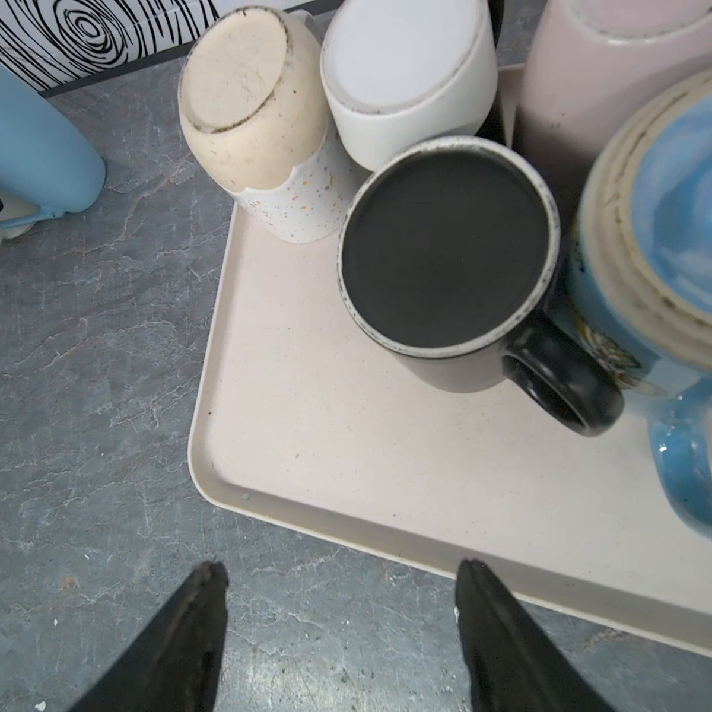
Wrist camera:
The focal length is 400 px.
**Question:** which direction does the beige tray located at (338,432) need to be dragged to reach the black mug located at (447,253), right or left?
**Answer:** Right.

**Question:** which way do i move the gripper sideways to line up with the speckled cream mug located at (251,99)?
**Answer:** Left.

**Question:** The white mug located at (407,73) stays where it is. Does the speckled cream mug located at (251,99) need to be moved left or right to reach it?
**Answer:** Right.

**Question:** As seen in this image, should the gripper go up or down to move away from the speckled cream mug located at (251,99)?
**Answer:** Down.

